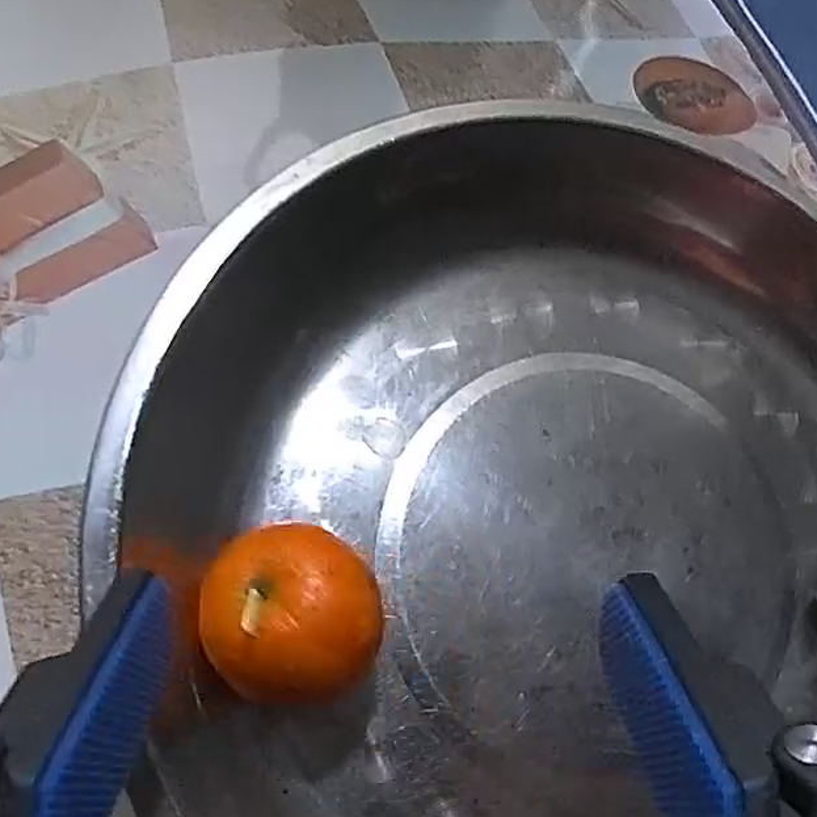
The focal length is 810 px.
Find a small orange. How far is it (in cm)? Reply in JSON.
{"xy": [287, 607], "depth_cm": 14.5}
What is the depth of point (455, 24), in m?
0.26
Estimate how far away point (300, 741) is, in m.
0.16
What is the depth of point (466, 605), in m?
0.18
